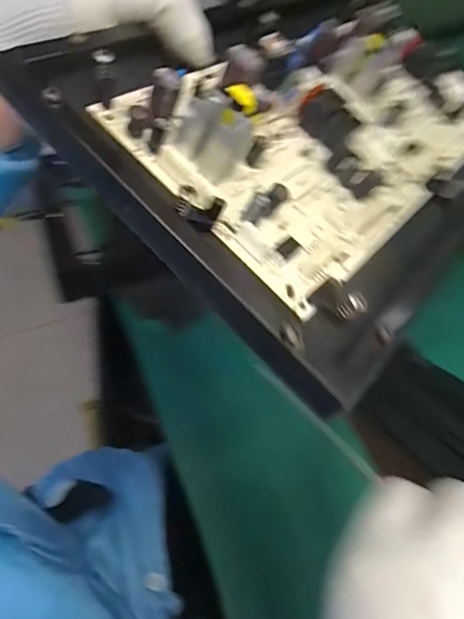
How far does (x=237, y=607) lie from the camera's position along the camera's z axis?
321 mm

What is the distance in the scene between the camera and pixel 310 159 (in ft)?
0.80

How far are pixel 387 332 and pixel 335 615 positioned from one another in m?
0.11

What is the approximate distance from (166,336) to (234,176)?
0.786ft

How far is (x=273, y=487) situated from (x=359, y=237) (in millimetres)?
222

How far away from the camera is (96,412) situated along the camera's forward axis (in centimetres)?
112.9

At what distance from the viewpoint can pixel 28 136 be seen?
260 mm

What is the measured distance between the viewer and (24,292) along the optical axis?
1228 millimetres

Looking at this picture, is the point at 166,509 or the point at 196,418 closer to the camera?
the point at 196,418

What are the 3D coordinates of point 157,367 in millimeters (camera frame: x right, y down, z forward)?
(-70, 54, 411)

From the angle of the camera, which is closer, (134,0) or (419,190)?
(134,0)

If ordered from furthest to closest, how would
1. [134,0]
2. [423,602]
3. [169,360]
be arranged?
[169,360], [134,0], [423,602]

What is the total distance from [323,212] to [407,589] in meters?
0.16

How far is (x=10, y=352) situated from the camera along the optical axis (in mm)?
1244

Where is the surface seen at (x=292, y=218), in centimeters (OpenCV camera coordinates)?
(2.7, -4.1, 21.2)

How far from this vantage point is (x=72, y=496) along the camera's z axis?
1.577 feet

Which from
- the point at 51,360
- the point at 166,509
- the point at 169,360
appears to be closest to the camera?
the point at 169,360

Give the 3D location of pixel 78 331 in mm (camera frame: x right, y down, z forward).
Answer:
(-432, 63, 1238)

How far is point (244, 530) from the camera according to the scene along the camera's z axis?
0.35 metres

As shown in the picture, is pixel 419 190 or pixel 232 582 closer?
pixel 419 190

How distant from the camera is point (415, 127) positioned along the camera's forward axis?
0.991ft

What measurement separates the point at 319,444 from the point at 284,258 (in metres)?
0.22

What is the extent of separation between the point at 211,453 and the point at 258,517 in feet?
0.20
